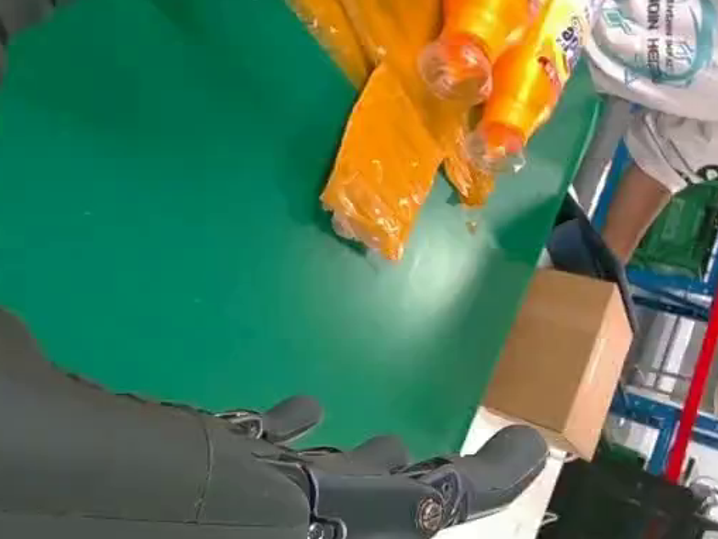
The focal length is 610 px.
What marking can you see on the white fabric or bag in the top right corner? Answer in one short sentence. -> It has a teal circular design with dark lettering.
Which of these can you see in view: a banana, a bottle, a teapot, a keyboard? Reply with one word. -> Bottle
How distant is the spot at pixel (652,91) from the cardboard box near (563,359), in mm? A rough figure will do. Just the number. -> 397
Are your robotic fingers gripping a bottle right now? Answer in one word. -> No
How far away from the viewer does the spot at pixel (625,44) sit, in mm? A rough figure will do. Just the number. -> 800
